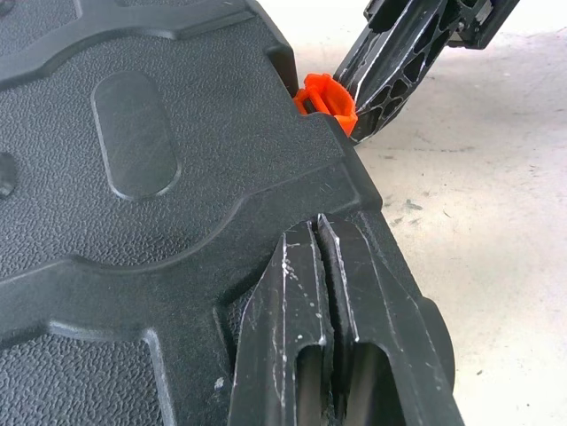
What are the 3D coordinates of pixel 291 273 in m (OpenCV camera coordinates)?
(0.001, 0.012, 0.071)

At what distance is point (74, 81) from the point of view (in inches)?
5.62

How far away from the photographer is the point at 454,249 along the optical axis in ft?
0.494

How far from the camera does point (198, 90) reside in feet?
0.411

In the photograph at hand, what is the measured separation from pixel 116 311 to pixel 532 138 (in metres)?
0.206

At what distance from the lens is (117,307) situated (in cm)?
8.9

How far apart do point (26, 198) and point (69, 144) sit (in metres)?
0.028

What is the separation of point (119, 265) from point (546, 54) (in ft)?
0.850

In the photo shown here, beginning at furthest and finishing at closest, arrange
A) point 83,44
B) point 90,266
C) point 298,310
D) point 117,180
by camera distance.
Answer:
point 83,44
point 117,180
point 90,266
point 298,310

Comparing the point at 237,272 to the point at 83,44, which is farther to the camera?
the point at 83,44

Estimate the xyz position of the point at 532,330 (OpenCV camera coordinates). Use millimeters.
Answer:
(97, 46, 135)

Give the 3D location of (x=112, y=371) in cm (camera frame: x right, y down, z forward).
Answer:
(-4.1, 3.8, 8.3)

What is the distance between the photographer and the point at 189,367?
78mm

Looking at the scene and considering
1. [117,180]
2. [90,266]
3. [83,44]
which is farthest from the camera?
[83,44]

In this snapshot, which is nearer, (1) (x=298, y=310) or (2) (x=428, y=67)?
(1) (x=298, y=310)

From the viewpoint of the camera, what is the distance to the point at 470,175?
16.9 cm

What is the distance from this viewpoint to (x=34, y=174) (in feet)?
0.365

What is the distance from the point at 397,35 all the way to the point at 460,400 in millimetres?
139

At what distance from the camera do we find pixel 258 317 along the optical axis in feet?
0.215

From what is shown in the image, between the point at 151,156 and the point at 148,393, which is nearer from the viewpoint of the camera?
the point at 148,393

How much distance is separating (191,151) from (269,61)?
5.2cm

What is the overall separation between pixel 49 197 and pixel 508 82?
9.23 inches

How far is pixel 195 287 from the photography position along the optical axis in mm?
93
